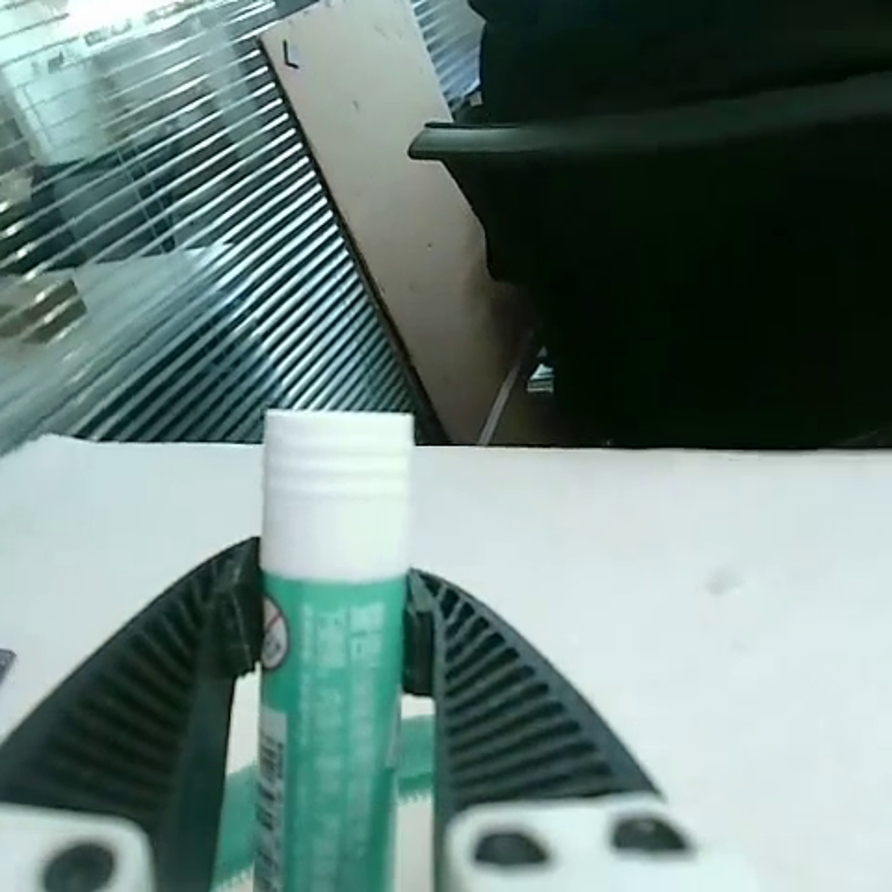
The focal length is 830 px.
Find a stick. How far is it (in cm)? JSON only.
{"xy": [333, 614], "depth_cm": 12.3}
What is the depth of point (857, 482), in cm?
37.5
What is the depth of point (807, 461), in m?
0.391
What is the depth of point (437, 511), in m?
0.430
